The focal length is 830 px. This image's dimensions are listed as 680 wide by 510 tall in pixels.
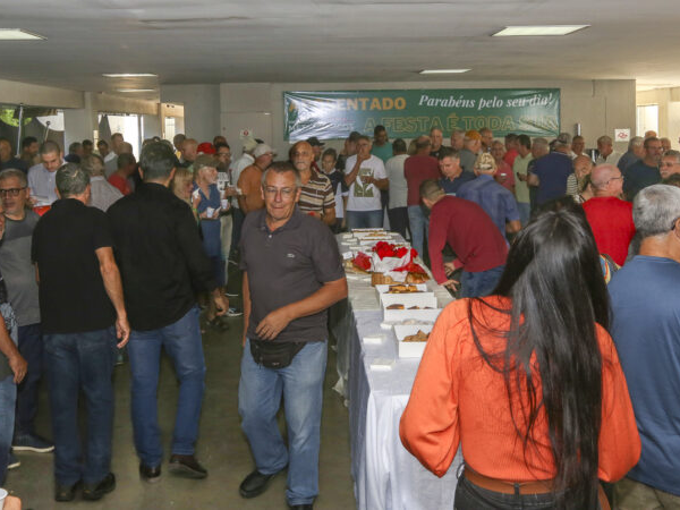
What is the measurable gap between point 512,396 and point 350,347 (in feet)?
10.8

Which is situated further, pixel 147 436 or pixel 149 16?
pixel 149 16

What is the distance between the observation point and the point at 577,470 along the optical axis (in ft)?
6.67

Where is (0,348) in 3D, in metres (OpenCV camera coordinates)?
(-1.53, 0.42, 3.83)

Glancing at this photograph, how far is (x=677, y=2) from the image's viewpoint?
6258 mm

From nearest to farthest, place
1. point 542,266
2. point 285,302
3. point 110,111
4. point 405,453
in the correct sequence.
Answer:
point 542,266
point 405,453
point 285,302
point 110,111

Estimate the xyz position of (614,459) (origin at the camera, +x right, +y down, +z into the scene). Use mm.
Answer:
(712, 530, 2134)

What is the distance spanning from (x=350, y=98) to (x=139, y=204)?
1222 centimetres

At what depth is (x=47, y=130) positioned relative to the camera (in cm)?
1699

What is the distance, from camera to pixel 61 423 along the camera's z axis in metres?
4.26

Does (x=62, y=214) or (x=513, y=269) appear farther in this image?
(x=62, y=214)

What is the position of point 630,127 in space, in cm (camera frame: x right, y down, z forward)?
(583, -256, 1651)

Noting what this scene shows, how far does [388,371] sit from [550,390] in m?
1.70

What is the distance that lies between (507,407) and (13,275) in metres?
3.62

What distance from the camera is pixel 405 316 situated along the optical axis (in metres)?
4.41

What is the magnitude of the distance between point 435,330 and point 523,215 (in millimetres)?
10424

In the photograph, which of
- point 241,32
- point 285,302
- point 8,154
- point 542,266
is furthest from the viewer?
point 8,154

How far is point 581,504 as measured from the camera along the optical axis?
2066 mm

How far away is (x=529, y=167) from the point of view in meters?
11.5

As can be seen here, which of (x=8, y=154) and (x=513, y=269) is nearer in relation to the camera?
(x=513, y=269)

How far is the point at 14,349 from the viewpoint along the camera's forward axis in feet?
12.8

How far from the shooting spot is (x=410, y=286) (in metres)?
4.99

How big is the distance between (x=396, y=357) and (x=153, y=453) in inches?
64.0
